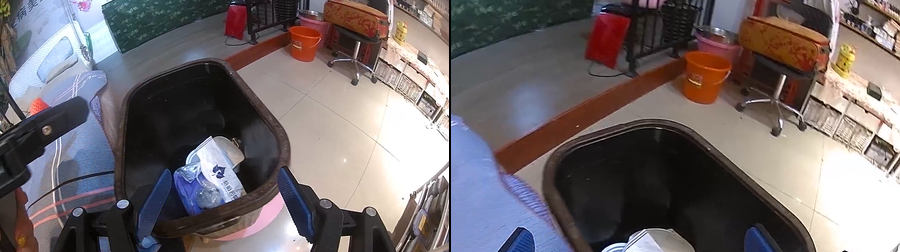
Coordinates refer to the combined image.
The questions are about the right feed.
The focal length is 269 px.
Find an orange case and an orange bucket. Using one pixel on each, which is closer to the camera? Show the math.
Orange case: at (783, 44), depth ≈ 118.0 cm
Orange bucket: at (704, 77), depth ≈ 149.2 cm
Depths: 118.0 < 149.2
Closer to the camera: orange case
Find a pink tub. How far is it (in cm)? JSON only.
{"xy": [719, 42], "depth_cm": 167.5}
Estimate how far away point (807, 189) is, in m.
1.13
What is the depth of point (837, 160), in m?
1.33
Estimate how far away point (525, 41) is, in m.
1.88
